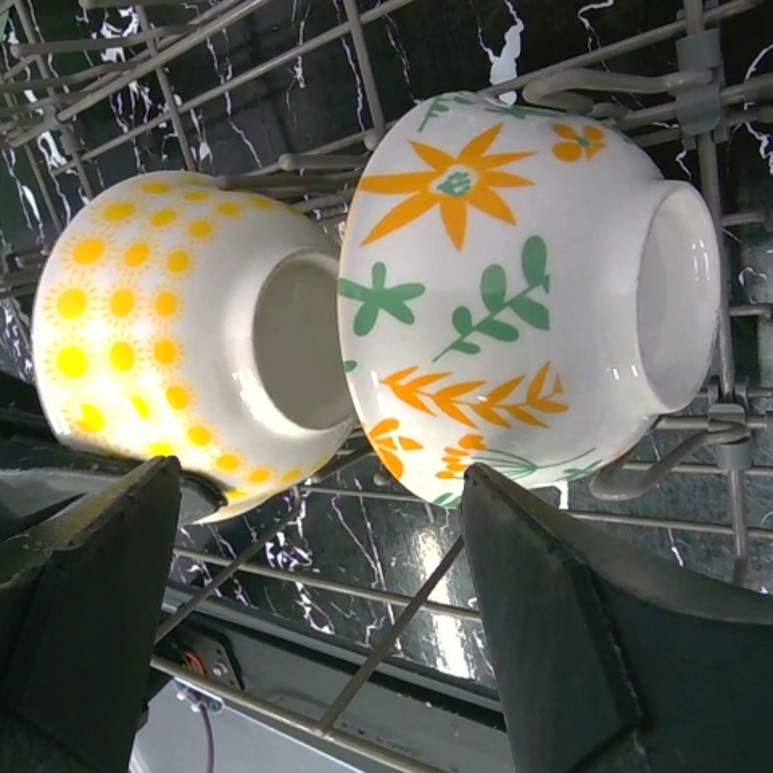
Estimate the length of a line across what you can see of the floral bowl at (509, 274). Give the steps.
Real size ~ 9.4 cm
Opposite edges: (338, 299), (717, 299)
Size in the image = 717 - 338 = 379 px
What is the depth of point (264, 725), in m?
0.631
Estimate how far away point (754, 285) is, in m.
0.227
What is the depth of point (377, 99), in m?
0.273
